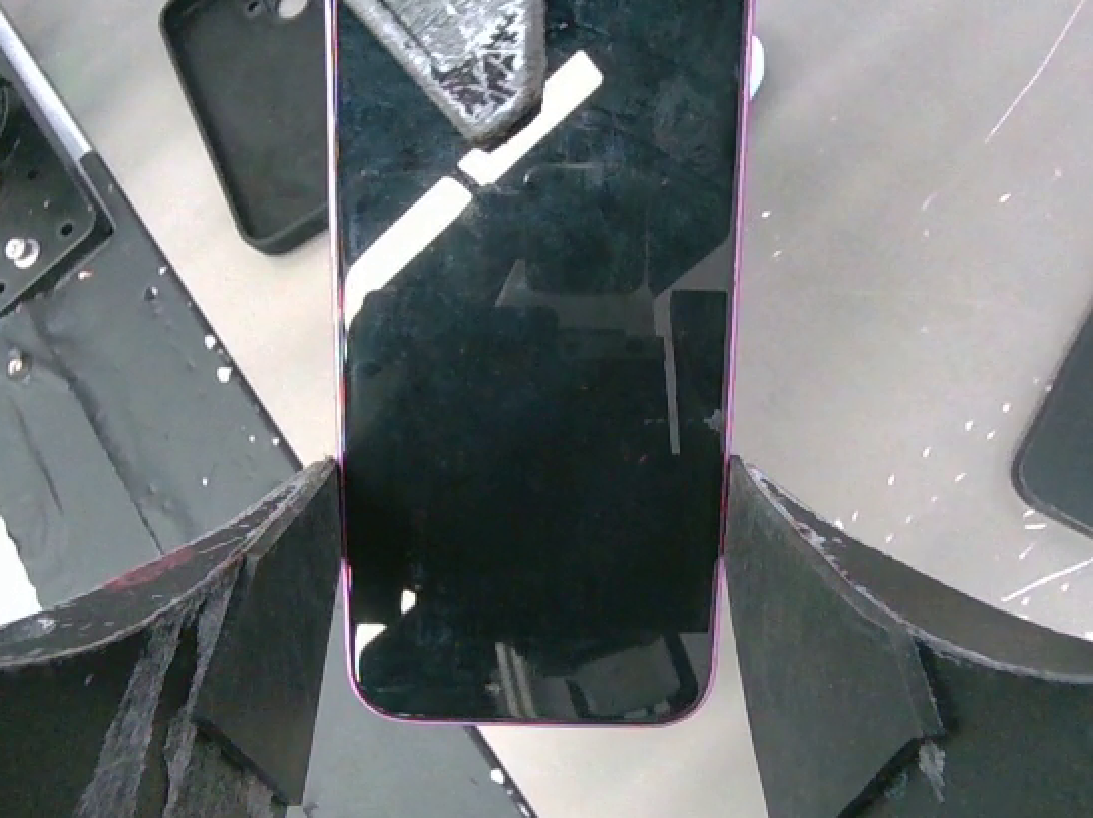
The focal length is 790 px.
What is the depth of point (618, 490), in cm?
14.1
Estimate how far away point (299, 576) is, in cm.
11.5
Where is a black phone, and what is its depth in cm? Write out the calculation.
Position in the image: (534, 287)
Endpoints: (339, 315), (733, 315)
Size in the image = 733 − 339 = 394 px
Actual size ≈ 6.8 cm
Depth = focal length × actual size ÷ size in the image = 790 × 6.8 ÷ 394 = 13.6 cm
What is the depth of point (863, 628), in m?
0.08
